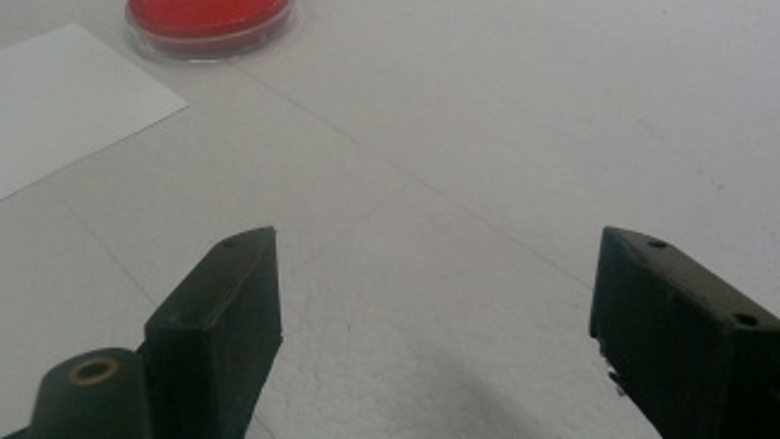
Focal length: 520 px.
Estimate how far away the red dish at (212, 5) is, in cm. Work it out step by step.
Physical span ≈ 7.6 cm
Opposite edges: (128, 7), (291, 7)
Span in pixels = 291 - 128 = 163 px
Distance from the camera = focal length · physical span / span in pixels = 520 · 7.6 / 163 = 24.2 cm
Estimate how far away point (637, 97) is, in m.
0.22
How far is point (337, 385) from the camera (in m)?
0.14
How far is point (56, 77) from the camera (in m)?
0.23
